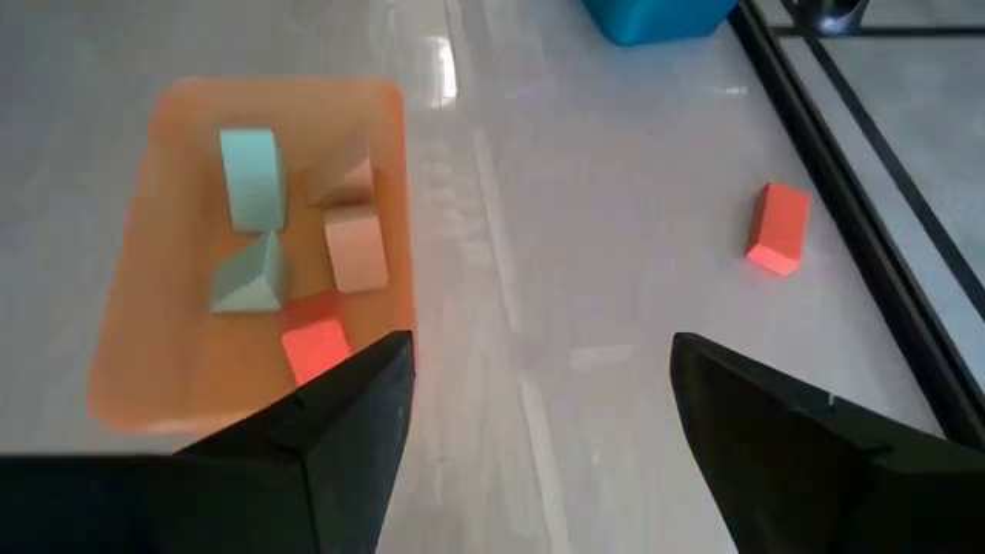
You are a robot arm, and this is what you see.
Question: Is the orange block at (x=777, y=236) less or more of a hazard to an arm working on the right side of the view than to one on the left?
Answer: more

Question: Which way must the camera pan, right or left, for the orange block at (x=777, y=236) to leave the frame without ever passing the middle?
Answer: left

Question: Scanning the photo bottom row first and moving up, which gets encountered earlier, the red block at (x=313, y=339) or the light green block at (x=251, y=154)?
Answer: the red block

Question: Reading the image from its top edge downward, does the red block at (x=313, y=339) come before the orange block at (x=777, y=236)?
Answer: no

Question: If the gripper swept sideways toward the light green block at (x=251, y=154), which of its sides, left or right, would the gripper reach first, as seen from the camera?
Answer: right

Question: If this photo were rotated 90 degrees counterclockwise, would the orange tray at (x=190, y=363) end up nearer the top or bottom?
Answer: bottom

